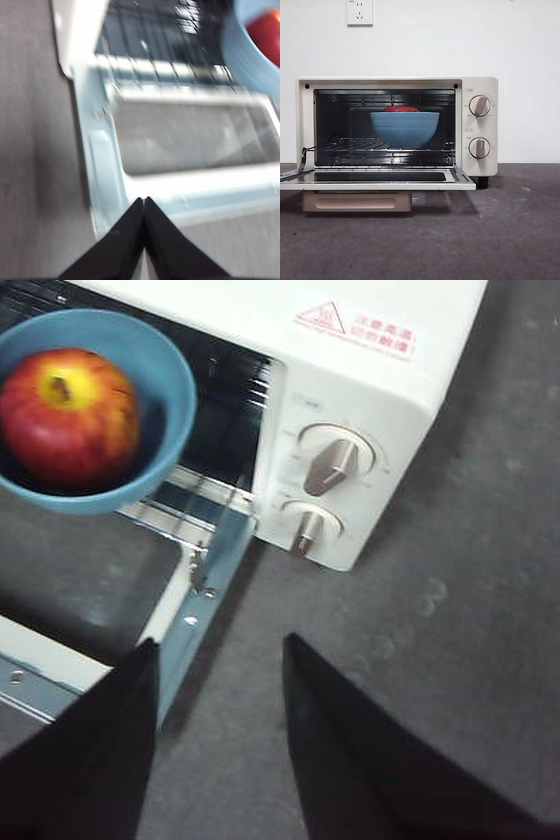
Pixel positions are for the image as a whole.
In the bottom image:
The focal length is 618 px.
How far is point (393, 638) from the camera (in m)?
0.406
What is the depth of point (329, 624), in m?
0.410
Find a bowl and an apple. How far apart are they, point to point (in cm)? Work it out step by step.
Bowl: pixel (160, 388), depth ≈ 35.6 cm
Apple: pixel (69, 416), depth ≈ 30.7 cm
Difference across the image ≈ 4.7 cm
Depth difference = 35.6 − 30.7 = 4.9 cm
Total distance = √(difference across the image² + depth difference²) = √(4.7² + 4.9²) = 6.8 cm
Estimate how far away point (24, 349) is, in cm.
34.5
